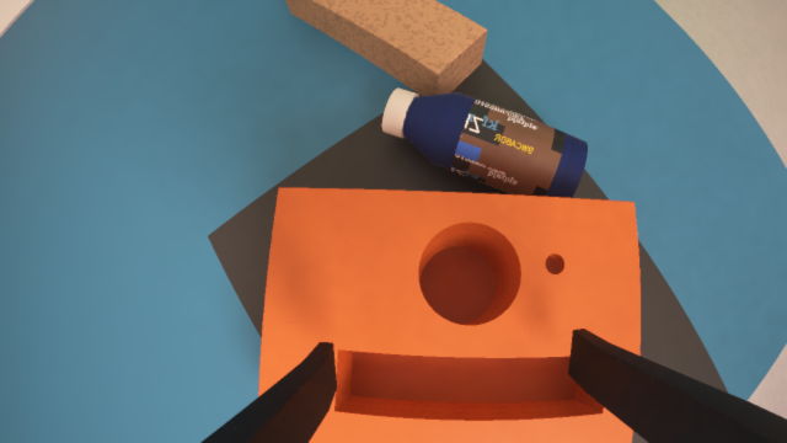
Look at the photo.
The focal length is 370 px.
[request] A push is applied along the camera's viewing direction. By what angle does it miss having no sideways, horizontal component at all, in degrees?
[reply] 15 degrees.
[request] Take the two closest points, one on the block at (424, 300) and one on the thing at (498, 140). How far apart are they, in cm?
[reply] 0.6cm.
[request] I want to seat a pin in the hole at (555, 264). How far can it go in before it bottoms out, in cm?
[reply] 1.0cm.
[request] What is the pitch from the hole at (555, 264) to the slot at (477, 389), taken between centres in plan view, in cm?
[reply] 6.5cm.
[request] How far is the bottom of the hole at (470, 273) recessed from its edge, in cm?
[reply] 5.8cm.
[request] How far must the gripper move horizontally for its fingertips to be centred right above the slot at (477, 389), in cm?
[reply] 1.8cm.
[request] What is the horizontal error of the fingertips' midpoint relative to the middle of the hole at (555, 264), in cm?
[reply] 6.1cm.
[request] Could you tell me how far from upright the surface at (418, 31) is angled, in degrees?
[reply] 90 degrees.
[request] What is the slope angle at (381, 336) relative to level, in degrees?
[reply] 0 degrees.
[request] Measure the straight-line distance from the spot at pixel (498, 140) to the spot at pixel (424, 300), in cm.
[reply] 9.8cm.
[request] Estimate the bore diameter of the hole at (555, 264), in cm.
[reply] 1.0cm.
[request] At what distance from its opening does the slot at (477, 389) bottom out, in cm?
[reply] 3.7cm.
